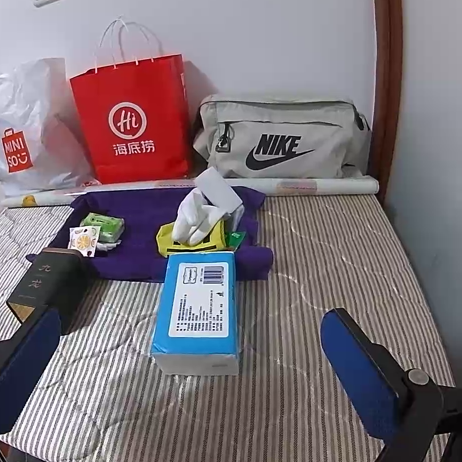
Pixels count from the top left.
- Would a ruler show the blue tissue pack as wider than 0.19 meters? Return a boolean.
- false
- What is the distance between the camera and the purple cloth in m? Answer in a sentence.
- I'd say 0.561 meters.
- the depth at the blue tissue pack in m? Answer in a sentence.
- Its depth is about 0.336 meters.
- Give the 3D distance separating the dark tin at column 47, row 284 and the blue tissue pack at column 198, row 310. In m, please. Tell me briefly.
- Approximately 0.215 meters.
